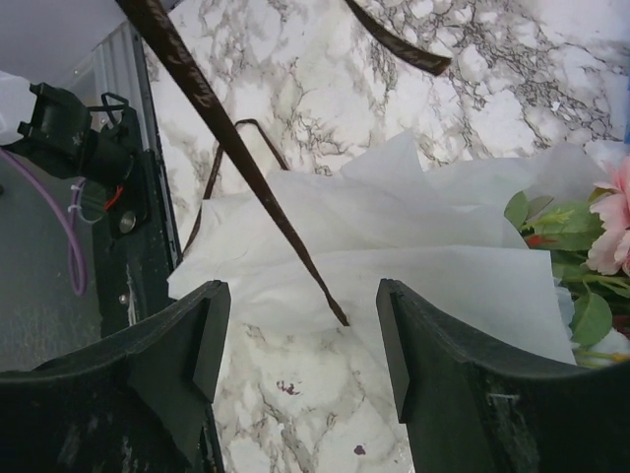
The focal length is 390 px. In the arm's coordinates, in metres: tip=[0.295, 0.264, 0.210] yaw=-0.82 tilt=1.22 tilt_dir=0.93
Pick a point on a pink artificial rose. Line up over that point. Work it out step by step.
Pink artificial rose: pixel (608, 253)
Where the gripper would land: (413, 327)
Error right in the image ~ 0.132 m
Error up in the image ~ 0.033 m
Image right, in the arm's axes = (cos(yaw), sin(yaw)) = (cos(-0.82), sin(-0.82)) = (0.682, -0.731)
Image up, in the arm's axes = (-sin(yaw), cos(yaw)) = (0.731, 0.682)
Move = error right * image right + error up * image up = 0.132 * (0.682, -0.731) + 0.033 * (0.731, 0.682) = (0.114, -0.074) m
Target = tip + move = (0.295, 0.264) + (0.114, -0.074) = (0.409, 0.190) m
Length of the move = sqrt(0.114**2 + (-0.074)**2) = 0.136 m
Lined up already (within 0.02 m)? 0.136 >= 0.02, so no
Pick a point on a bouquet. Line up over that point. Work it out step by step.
Bouquet: pixel (585, 234)
Where the gripper would land: (413, 327)
Error right in the image ~ 0.125 m
Error up in the image ~ 0.050 m
Image right, in the arm's axes = (cos(yaw), sin(yaw)) = (cos(-0.82), sin(-0.82)) = (0.682, -0.731)
Image up, in the arm's axes = (-sin(yaw), cos(yaw)) = (0.731, 0.682)
Move = error right * image right + error up * image up = 0.125 * (0.682, -0.731) + 0.050 * (0.731, 0.682) = (0.122, -0.057) m
Target = tip + move = (0.295, 0.264) + (0.122, -0.057) = (0.417, 0.207) m
Length of the move = sqrt(0.122**2 + (-0.057)**2) = 0.135 m
Lined up already (within 0.02 m)? 0.135 >= 0.02, so no
